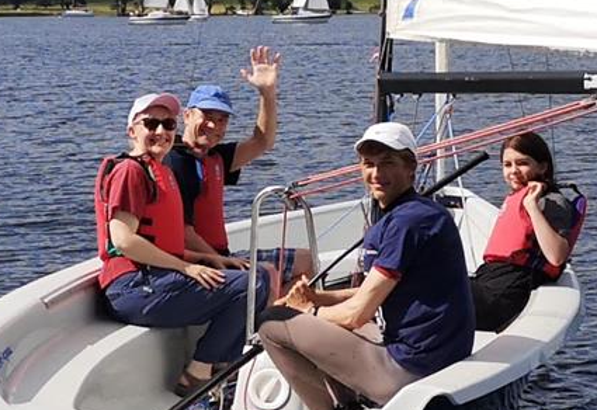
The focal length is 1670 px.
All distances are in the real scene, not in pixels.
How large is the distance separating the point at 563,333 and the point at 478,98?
30.1 metres

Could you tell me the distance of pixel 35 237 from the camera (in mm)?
18878

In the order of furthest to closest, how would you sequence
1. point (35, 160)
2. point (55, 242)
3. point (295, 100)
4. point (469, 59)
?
1. point (469, 59)
2. point (295, 100)
3. point (35, 160)
4. point (55, 242)

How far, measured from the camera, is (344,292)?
27.9 feet

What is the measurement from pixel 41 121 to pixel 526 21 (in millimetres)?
25866

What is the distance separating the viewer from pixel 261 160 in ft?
90.0

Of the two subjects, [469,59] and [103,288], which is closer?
[103,288]

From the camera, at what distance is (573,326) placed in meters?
9.90

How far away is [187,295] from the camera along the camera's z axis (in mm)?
9394

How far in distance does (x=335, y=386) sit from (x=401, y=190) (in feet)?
4.06

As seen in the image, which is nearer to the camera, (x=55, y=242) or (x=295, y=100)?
(x=55, y=242)

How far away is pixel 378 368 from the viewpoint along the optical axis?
8.18 m

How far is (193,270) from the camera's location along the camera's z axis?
9.33m

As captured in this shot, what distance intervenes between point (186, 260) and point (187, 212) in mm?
464

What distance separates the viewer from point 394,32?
10.4 meters

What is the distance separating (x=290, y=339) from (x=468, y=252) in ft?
15.3

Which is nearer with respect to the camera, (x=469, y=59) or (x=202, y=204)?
(x=202, y=204)

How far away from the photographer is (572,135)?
100ft

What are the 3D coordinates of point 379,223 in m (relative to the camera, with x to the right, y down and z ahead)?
(0.39, 0.09, 7.92)

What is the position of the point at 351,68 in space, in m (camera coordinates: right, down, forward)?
(1.87, -4.80, 58.49)

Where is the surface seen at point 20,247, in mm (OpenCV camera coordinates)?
(-3022, 466, 18130)

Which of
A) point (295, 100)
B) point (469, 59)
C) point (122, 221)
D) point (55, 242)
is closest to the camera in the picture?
point (122, 221)

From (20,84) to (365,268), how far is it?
41.8m
